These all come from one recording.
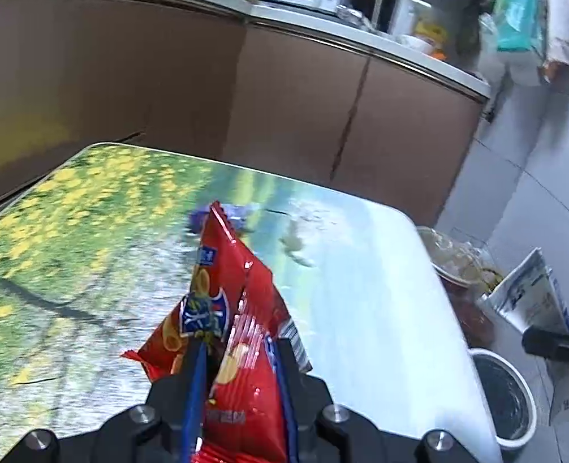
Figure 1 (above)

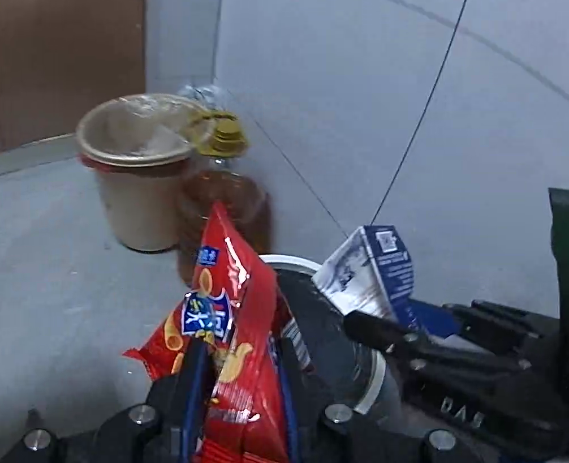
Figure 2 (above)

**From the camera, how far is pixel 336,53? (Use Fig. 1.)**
The depth is 1099 mm.

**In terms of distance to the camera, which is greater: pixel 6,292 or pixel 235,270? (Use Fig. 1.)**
Farther: pixel 6,292

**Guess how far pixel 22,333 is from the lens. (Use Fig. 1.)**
Somewhere near 212 mm.

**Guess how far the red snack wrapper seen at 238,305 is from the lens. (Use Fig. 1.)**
The camera is 106 mm from the red snack wrapper seen at 238,305.

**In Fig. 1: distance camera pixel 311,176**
1335 mm or so.

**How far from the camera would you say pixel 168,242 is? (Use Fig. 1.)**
Maybe 367 mm.

